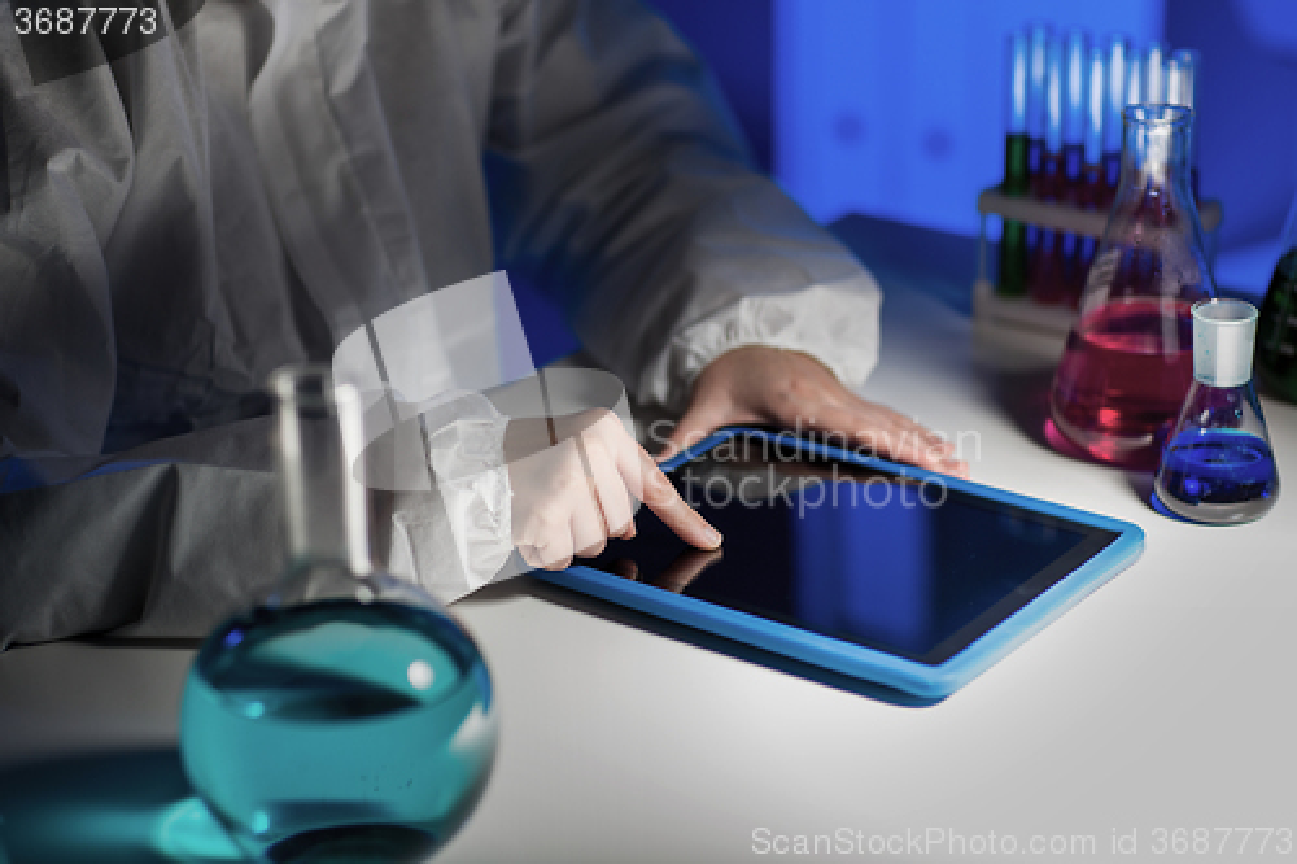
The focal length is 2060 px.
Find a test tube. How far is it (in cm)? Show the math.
Pixel: (1072, 156)
Endpoints: (1070, 302), (1075, 32)
Apparent size = √((1075 − 1070)² + (302 − 32)²) = 270 px
True size ≈ 15.7 cm
Distance from the camera = focal length × true size ÷ apparent size = 2060 × 15.7 ÷ 270 = 119.8 cm
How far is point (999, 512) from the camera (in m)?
1.003
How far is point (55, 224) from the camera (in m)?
1.009
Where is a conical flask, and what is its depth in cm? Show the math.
Pixel: (1137, 302)
Endpoints: (1108, 463), (1171, 107)
Apparent size = √((1171 − 1108)² + (463 − 107)²) = 362 px
True size ≈ 18.5 cm
Distance from the camera = focal length × true size ÷ apparent size = 2060 × 18.5 ÷ 362 = 105.3 cm
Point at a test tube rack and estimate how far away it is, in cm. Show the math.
Pixel: (1057, 221)
Endpoints: (974, 286), (1217, 201)
Apparent size = √((1217 − 974)² + (286 − 201)²) = 257 px
True size ≈ 15.7 cm
Distance from the camera = focal length × true size ÷ apparent size = 2060 × 15.7 ÷ 257 = 125.8 cm
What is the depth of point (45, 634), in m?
0.933
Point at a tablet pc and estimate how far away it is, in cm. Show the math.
Pixel: (859, 559)
Endpoints: (538, 574), (1134, 559)
Apparent size = √((1134 − 538)² + (574 − 559)²) = 596 px
True size ≈ 27.8 cm
Distance from the camera = focal length × true size ÷ apparent size = 2060 × 27.8 ÷ 596 = 96.1 cm
